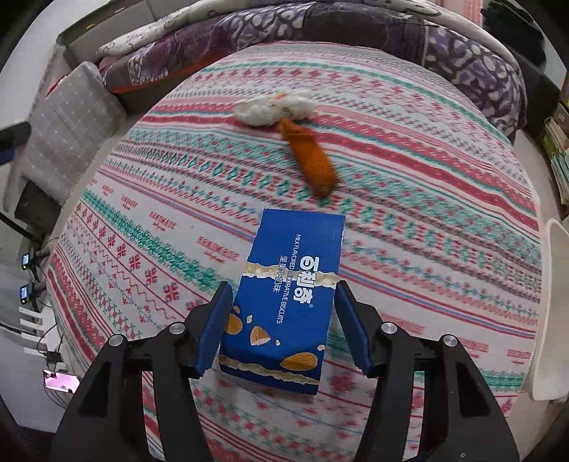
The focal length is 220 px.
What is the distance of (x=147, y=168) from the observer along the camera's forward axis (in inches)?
8.90

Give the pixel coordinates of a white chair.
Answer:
(554, 302)

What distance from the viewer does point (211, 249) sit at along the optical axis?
0.167m

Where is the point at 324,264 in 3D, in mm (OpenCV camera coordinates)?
(22, 18, 119)

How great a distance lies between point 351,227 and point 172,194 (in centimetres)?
17.1

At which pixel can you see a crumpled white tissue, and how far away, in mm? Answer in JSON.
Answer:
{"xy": [274, 106], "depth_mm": 198}

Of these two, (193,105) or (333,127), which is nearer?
(333,127)

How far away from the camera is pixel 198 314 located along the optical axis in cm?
8.6

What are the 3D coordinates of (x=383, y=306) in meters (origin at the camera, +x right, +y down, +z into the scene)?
(0.065, 0.049, 0.129)

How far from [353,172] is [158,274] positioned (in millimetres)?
189

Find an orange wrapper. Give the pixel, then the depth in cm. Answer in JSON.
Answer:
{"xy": [313, 160], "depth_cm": 17.2}

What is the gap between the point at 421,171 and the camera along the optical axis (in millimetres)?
167

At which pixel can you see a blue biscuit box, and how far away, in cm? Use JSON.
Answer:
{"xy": [292, 295], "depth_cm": 11.2}

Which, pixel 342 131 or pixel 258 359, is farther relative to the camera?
pixel 342 131

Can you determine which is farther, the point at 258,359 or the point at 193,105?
the point at 193,105

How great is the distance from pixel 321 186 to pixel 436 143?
0.483 ft

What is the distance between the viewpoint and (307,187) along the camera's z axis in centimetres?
17.8

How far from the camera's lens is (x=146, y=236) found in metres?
0.183

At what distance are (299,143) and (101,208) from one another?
10.36 inches

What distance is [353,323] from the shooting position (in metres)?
0.085

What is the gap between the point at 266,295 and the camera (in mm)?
114
